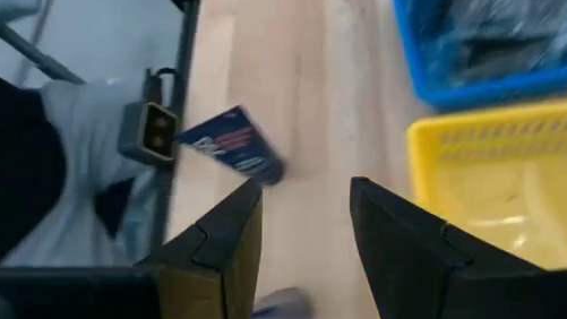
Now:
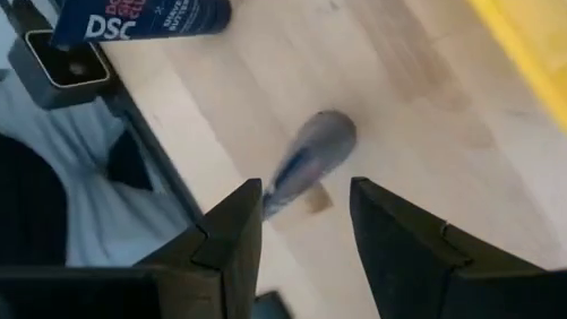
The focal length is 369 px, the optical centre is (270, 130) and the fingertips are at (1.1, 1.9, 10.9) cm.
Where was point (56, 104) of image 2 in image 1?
[127, 153]
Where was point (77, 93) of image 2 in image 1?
[145, 155]
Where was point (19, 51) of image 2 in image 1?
[136, 109]
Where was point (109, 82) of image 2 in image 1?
[169, 162]
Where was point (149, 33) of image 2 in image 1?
[226, 162]
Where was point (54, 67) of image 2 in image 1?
[147, 132]
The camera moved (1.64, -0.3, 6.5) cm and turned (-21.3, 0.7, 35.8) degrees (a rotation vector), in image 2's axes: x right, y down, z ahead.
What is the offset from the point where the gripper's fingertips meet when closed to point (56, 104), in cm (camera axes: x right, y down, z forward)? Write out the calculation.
Match in image 1: (127, 153)
Lens distortion: small
Corrected for the turn = (127, 153) rotated by (21.3, -0.7, -35.8) degrees = (121, 105)
Shift in x = 121 - 56 = 65 px
Pixels from centre = 121 - 270 = -149 px
Depth = (focal length * move right - pixels from centre * move ahead) / shift = (369 * 1.64 - (-149) * 6.5) / 65 = (605.16 - (-968.5)) / 65 = 1573.66 / 65 = 24.2 cm
Right of the camera ≈ -14.3 cm
Down from the camera ≈ -1.7 cm
From the fingertips = (right, down, depth) - fingertips = (-14.3, -1.7, 24.2) - (1.1, 1.9, 10.9) = (-15.4, -3.6, 13.3) cm
Would closing now pinch that exact spot? no
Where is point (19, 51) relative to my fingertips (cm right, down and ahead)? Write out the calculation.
Match in image 1: (136, 109)
Lens distortion: small
Corrected for the turn = (136, 109) rotated by (21.3, -0.7, -35.8) degrees = (95, 64)
Shift in x = 95 - 19 = 76 px
Pixels from centre = 95 - 270 = -175 px
Depth = (focal length * move right - pixels from centre * move ahead) / shift = (369 * 1.64 - (-175) * 6.5) / 76 = (605.16 - (-1137.5)) / 76 = 1742.66 / 76 = 22.9 cm
Right of the camera ≈ -15.8 cm
Down from the camera ≈ -5.0 cm
From the fingertips = (right, down, depth) - fingertips = (-15.8, -5.0, 22.9) - (1.1, 1.9, 10.9) = (-16.9, -6.9, 12.0) cm
Would closing now pinch that exact spot? no
